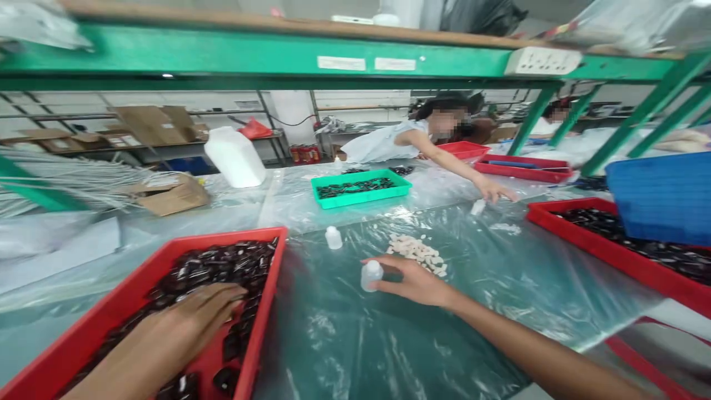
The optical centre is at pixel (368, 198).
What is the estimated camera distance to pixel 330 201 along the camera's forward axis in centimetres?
61.0

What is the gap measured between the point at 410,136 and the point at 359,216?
1.904 ft

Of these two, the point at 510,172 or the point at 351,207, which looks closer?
the point at 351,207

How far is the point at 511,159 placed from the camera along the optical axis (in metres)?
0.973

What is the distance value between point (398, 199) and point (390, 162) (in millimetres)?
526

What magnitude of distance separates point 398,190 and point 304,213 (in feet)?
1.189

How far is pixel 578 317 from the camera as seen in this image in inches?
11.18

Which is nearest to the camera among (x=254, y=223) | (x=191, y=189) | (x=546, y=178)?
(x=254, y=223)

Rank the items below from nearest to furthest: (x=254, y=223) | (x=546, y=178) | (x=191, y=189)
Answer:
1. (x=254, y=223)
2. (x=191, y=189)
3. (x=546, y=178)

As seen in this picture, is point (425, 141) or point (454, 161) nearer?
point (454, 161)

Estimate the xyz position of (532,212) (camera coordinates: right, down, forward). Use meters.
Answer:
(0.482, 0.055, 0.509)

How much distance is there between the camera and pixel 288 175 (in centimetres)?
92.5

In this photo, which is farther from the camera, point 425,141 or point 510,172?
point 510,172

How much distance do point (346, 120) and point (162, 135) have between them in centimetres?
210.8

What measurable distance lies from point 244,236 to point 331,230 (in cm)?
22.3

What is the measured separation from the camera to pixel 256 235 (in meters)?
0.435

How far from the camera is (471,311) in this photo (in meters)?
0.239

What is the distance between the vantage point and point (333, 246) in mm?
439

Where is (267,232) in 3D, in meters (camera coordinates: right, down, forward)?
(-0.256, 0.113, 0.438)

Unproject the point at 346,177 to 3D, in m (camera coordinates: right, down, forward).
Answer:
(-0.113, -0.139, 0.859)

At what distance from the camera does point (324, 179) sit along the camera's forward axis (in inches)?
33.14

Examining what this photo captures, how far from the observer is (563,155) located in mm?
904

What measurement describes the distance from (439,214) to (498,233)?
0.559 feet
